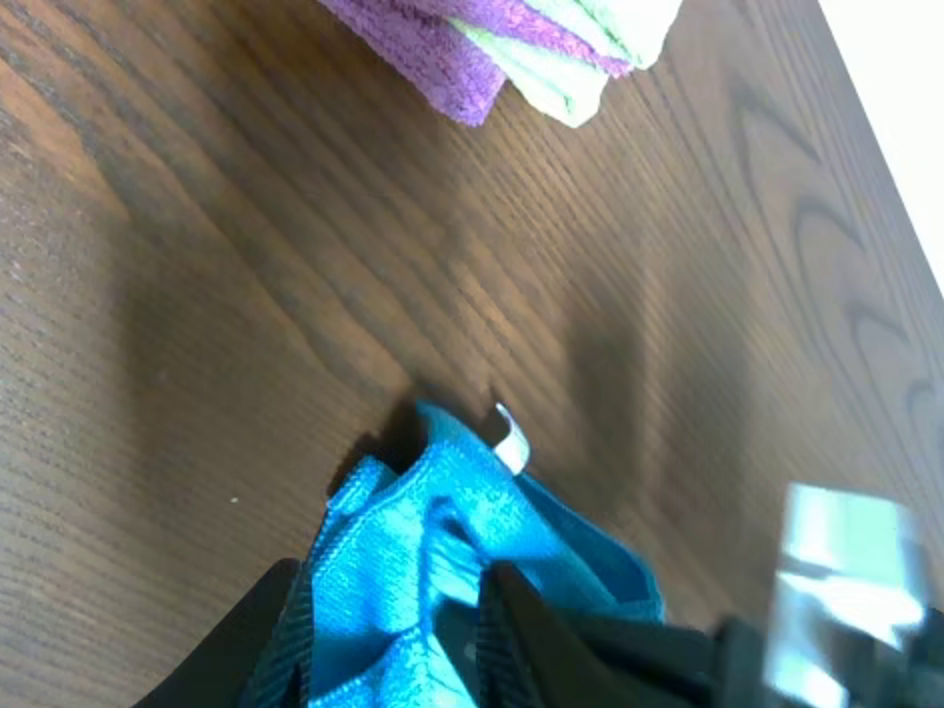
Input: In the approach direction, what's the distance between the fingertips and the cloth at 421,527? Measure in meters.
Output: The cloth at 421,527: 0.104 m.
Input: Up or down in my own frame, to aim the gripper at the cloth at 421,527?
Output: Move the gripper down.
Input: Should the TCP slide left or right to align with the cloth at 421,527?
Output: I'm going with right.
